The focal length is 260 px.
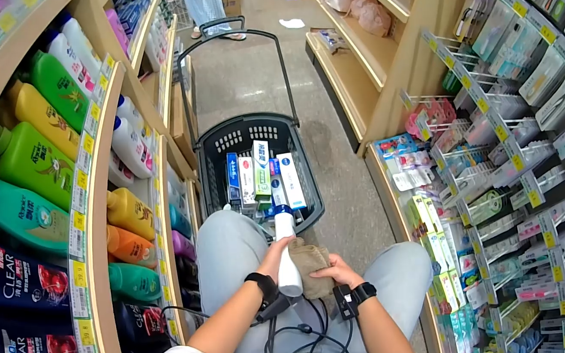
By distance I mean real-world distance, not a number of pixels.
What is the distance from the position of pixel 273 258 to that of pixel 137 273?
0.295m

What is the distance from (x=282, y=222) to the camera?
23.68 inches

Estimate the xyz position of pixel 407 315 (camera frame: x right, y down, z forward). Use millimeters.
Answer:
(259, 277, 440)

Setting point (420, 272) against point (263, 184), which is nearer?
point (420, 272)

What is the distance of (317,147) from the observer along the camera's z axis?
4.445ft

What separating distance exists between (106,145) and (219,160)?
602 millimetres

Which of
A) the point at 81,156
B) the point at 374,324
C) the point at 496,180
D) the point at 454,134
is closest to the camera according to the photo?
the point at 81,156

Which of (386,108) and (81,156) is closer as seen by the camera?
(81,156)

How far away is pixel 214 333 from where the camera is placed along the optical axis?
359mm

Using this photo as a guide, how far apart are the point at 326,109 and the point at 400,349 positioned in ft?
4.253

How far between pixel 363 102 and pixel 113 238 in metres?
1.270

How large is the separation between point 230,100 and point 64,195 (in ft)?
4.433

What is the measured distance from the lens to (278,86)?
158.9cm

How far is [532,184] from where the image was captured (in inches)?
15.29

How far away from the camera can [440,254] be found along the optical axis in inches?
32.22

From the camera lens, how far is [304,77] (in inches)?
63.39

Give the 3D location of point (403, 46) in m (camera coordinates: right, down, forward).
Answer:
(0.391, -0.444, 0.729)

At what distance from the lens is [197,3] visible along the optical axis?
1.707 meters

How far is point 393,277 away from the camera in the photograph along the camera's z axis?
1.617 ft

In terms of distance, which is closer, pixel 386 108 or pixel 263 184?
pixel 263 184

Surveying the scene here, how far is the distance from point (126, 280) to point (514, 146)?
889 millimetres

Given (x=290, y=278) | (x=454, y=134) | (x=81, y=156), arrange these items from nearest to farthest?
(x=81, y=156)
(x=290, y=278)
(x=454, y=134)

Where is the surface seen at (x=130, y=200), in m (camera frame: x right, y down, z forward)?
(-0.344, 0.044, 0.522)
